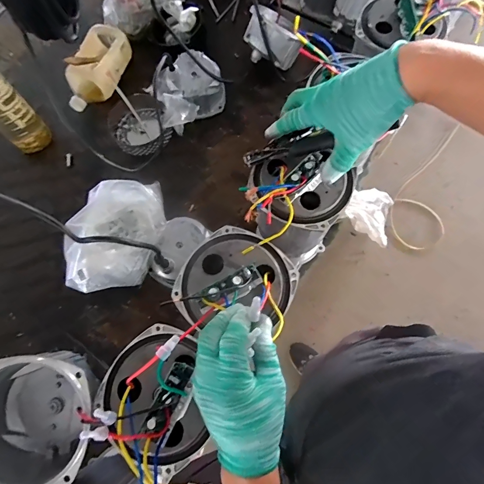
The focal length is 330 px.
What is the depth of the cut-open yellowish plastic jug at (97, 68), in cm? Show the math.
Opposite edges: (125, 35), (69, 103)
Physical span ≈ 20.5 cm
Span in the image = √((125 − 69)² + (103 − 35)²) = 88 px
Depth = focal length × physical span / span in the image = 330 × 20.5 / 88 = 76.9 cm
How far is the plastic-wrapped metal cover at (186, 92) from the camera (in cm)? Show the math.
Opposite edges: (182, 52), (182, 134)
Physical span ≈ 18.2 cm
Span in the image = 134 − 52 = 82 px
Depth = focal length × physical span / span in the image = 330 × 18.2 / 82 = 73.2 cm
